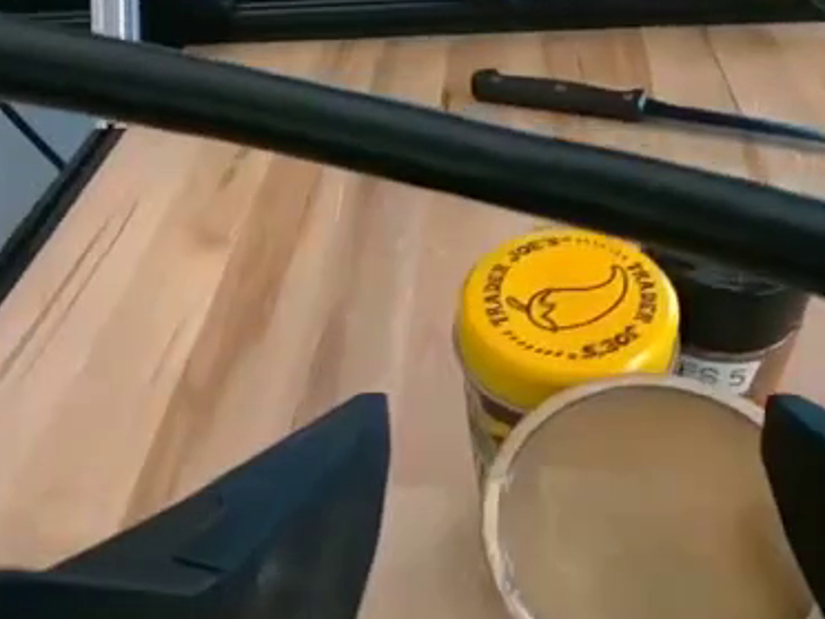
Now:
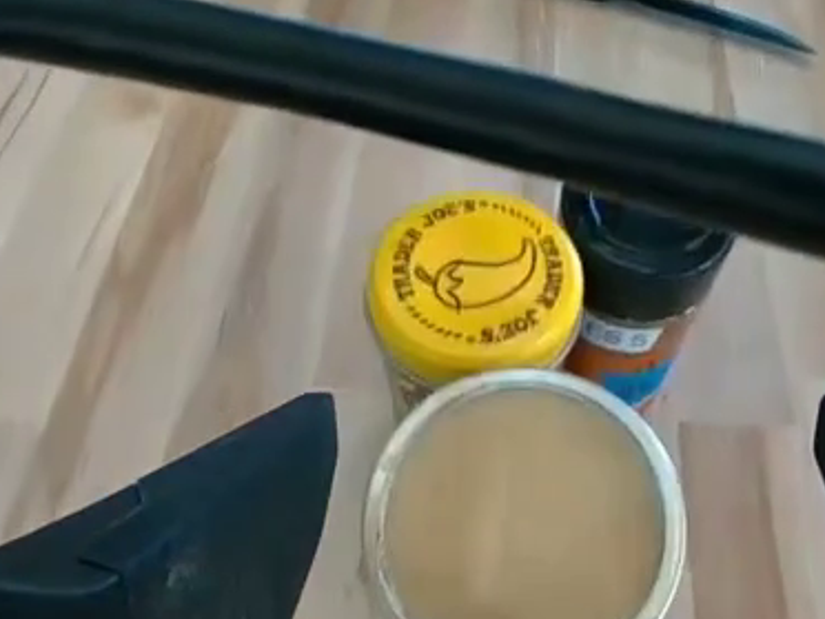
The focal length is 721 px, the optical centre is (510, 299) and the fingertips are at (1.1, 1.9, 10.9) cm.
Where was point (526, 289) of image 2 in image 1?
[621, 308]
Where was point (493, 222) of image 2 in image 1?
[579, 254]
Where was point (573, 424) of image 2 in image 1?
[685, 416]
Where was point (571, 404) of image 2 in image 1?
[681, 399]
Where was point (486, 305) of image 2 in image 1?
[583, 324]
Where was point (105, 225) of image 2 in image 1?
[177, 344]
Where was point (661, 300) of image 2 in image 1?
[756, 326]
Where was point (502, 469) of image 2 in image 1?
[623, 470]
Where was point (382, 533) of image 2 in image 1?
[500, 540]
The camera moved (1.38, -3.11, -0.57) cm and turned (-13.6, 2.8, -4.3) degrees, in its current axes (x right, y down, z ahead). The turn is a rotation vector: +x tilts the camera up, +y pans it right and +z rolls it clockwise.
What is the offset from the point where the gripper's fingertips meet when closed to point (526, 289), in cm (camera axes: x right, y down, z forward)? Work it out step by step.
In image 1: (621, 308)
Lens distortion: small
Without the rotation = (621, 308) rotated by (13.6, -2.8, 4.3) degrees = (593, 142)
Parallax in y = 142 - 289 = -147 px
Pixels from centre = 142 - 299 = -157 px
Depth = (focal length * move down - pixels from centre * move ahead) / parallax = (721 * (-3.11) - (-157) * (-0.57)) / (-147) = (-2242.31 - 89.49) / (-147) = -2331.8 / (-147) = 15.9 cm
Right of the camera = (x - centre x) * depth / focal length = (526 - 510) * 15.9 / 721 = 0.4 cm
Down from the camera = (y - centre y) * depth / focal length = (289 - 299) * 15.9 / 721 = -0.2 cm
From the fingertips = (right, down, depth) - fingertips = (0.4, -0.2, 15.9) - (1.1, 1.9, 10.9) = (-0.7, -2.1, 5.0) cm
Between the fingers? no
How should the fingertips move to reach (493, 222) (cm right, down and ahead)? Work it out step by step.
In image 1: (579, 254)
Lens distortion: small
Without the rotation = (579, 254) rotated by (13.6, -2.8, 4.3) degrees = (556, 81)
Parallax in y = 81 - 222 = -141 px
Pixels from centre = 81 - 299 = -218 px
Depth = (focal length * move down - pixels from centre * move ahead) / parallax = (721 * (-3.11) - (-218) * (-0.57)) / (-141) = (-2242.31 - 124.26) / (-141) = -2366.57 / (-141) = 16.8 cm
Right of the camera = (x - centre x) * depth / focal length = (493 - 510) * 16.8 / 721 = -0.4 cm
Down from the camera = (y - centre y) * depth / focal length = (222 - 299) * 16.8 / 721 = -1.8 cm
From the fingertips = (right, down, depth) - fingertips = (-0.4, -1.8, 16.8) - (1.1, 1.9, 10.9) = (-1.5, -3.7, 5.9) cm
Between the fingers? no
